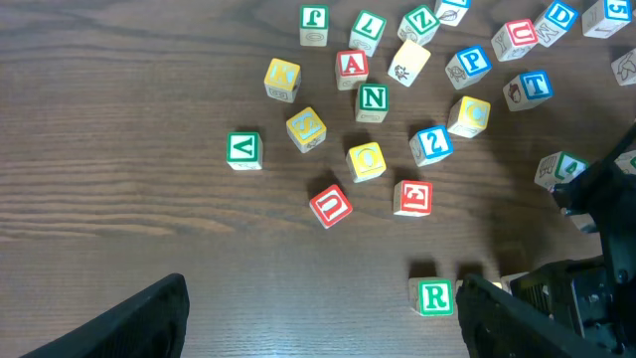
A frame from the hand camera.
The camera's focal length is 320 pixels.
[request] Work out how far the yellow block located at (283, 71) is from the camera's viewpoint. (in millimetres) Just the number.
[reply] 328
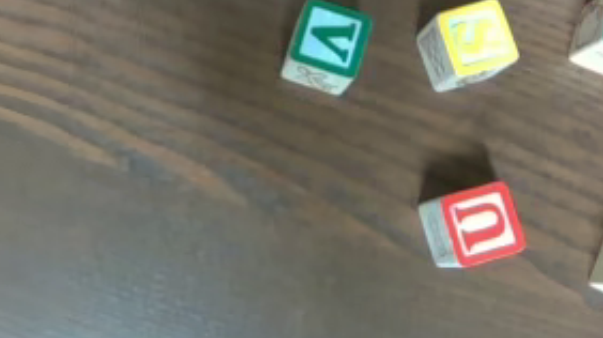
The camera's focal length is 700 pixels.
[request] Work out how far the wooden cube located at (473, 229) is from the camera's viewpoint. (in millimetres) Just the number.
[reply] 290
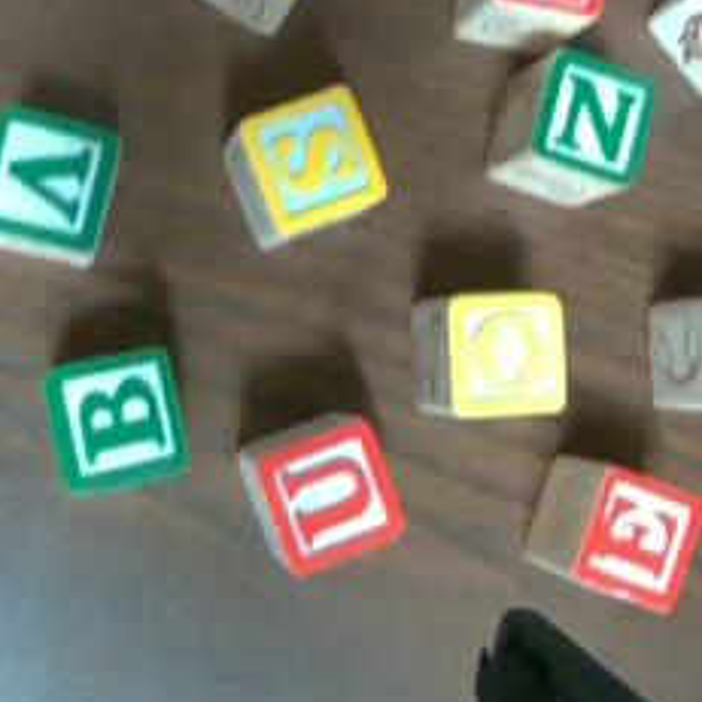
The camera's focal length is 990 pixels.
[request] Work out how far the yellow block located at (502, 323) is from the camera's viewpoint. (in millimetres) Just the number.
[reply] 246
